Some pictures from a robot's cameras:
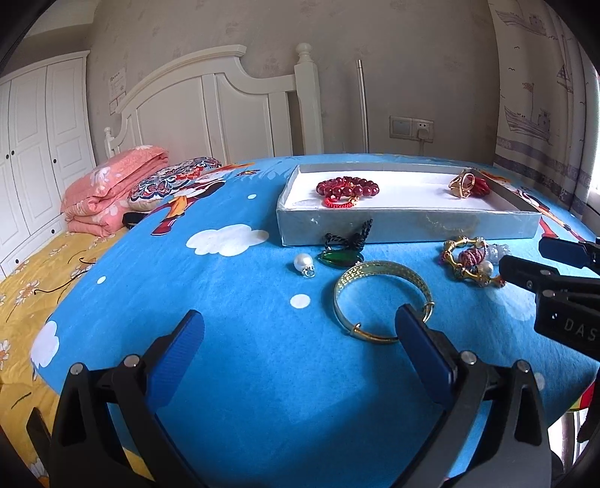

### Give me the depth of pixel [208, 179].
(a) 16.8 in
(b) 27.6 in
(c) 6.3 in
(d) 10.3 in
(a) 16.8 in

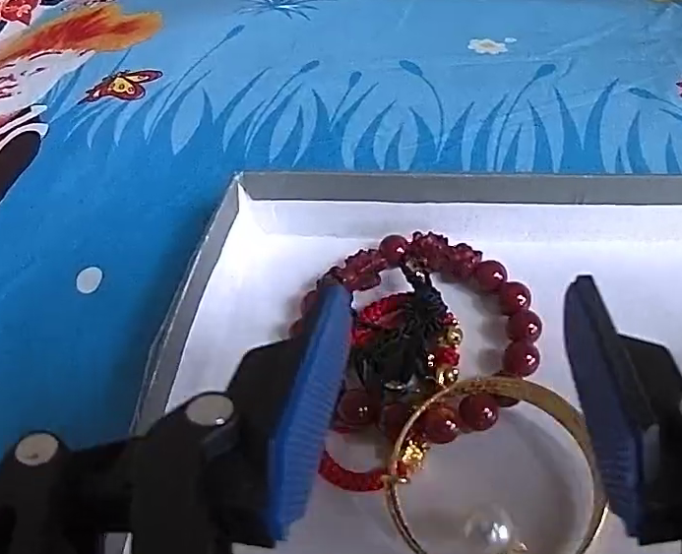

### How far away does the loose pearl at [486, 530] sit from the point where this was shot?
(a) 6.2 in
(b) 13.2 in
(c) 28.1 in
(a) 6.2 in

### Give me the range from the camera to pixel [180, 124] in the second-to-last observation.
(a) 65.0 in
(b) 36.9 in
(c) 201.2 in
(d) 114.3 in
(b) 36.9 in

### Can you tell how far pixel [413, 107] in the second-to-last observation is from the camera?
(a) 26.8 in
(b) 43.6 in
(a) 26.8 in

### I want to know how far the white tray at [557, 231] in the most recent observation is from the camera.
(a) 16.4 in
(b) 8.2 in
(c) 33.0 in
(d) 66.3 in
(b) 8.2 in

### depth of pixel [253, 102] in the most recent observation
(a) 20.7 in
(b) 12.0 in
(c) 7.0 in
(b) 12.0 in

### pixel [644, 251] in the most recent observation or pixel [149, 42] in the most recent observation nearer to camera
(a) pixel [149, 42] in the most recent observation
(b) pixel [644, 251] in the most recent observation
(b) pixel [644, 251] in the most recent observation

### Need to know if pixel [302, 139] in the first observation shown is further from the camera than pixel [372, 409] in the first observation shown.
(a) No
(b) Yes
(b) Yes

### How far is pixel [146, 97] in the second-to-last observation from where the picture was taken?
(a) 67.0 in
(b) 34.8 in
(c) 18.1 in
(b) 34.8 in

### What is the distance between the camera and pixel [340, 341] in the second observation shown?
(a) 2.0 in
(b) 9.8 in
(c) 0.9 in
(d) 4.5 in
(d) 4.5 in

